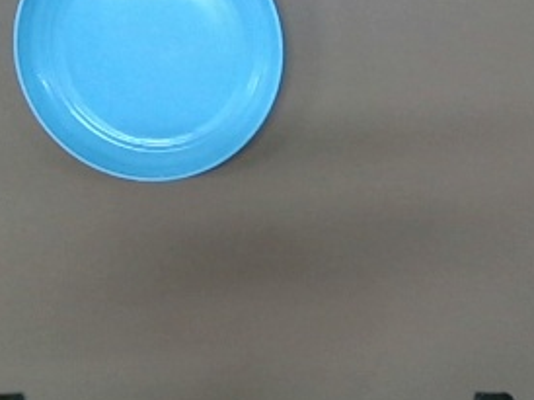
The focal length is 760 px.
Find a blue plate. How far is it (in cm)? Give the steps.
Position in the image: (149, 28)
Edges: (14, 47), (281, 47)
Apparent span = 281 - 14 = 267 px
Real span ≈ 19.6 cm
Depth = focal length × real span / apparent span = 760 × 19.6 / 267 = 55.8 cm
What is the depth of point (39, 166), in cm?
59.7
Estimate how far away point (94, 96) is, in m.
0.58
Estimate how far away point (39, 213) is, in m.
0.60
